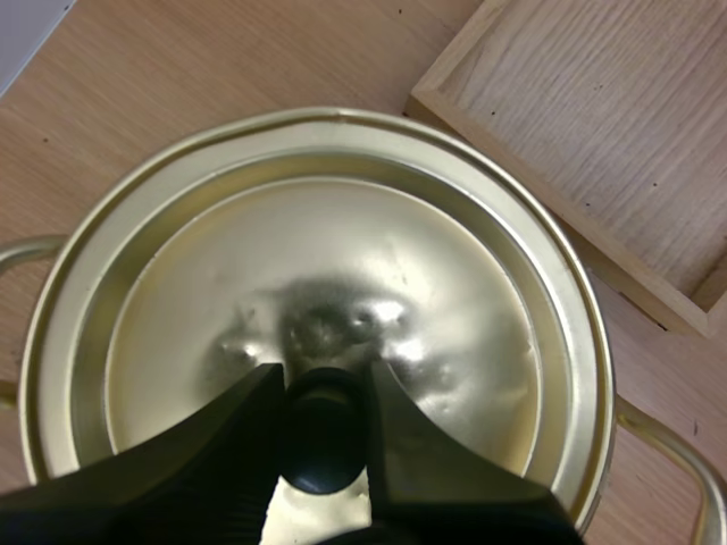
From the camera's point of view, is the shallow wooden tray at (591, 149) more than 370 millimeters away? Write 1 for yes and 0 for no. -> 0
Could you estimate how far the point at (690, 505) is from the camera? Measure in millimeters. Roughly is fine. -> 208
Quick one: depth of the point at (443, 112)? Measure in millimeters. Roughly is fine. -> 177
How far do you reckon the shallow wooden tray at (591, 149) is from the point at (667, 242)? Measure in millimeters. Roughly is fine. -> 54
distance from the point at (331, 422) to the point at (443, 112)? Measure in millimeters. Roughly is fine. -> 127
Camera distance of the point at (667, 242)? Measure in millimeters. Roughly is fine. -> 195
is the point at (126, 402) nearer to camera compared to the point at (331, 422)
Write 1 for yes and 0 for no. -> 0
